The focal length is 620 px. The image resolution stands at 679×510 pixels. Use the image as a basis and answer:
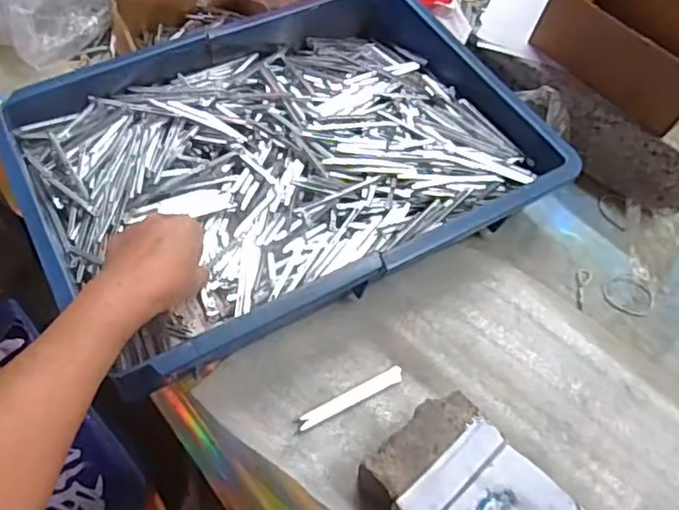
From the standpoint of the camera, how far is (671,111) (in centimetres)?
54.6

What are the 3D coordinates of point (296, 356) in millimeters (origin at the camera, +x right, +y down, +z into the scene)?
(-36, 78, 495)

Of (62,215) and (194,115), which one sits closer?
(62,215)

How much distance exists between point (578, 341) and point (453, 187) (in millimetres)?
154

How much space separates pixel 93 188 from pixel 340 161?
215 millimetres

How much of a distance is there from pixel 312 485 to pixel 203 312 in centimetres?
15.0

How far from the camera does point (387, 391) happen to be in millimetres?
498

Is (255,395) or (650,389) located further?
(650,389)

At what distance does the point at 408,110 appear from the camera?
1.932ft

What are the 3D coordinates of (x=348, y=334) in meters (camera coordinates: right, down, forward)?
(0.004, 0.062, 0.512)

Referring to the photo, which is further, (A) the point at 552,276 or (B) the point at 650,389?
(A) the point at 552,276

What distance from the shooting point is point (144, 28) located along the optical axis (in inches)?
24.29

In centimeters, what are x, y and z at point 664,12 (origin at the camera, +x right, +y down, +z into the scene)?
(29.5, -22.6, 59.9)

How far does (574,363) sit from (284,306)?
0.771ft

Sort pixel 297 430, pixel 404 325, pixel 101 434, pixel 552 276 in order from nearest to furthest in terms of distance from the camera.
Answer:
pixel 297 430 → pixel 404 325 → pixel 552 276 → pixel 101 434

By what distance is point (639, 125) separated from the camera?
1.873 feet

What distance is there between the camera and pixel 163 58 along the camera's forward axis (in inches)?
21.26

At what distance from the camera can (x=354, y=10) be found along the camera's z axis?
652mm

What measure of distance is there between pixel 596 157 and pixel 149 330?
0.440 m

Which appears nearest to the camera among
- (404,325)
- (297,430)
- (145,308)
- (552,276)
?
(145,308)

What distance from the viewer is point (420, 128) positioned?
0.581 meters

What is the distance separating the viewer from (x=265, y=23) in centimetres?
58.4

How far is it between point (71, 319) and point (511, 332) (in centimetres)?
33.5
